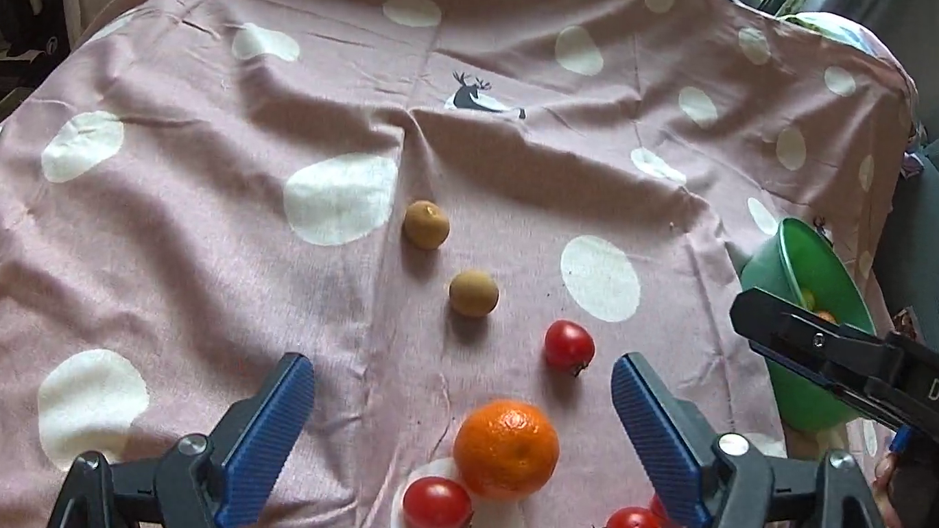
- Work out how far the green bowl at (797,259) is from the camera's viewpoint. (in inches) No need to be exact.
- It's about 13 inches away.
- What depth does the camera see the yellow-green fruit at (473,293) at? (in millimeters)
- Close to 217 millimeters.
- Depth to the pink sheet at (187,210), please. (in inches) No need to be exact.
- 7 inches.
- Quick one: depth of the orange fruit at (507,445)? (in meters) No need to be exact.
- Looks like 0.15 meters.
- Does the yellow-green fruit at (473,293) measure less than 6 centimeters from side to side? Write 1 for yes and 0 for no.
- 1
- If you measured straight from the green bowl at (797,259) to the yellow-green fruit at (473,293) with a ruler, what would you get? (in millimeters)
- Estimated: 359 millimeters.
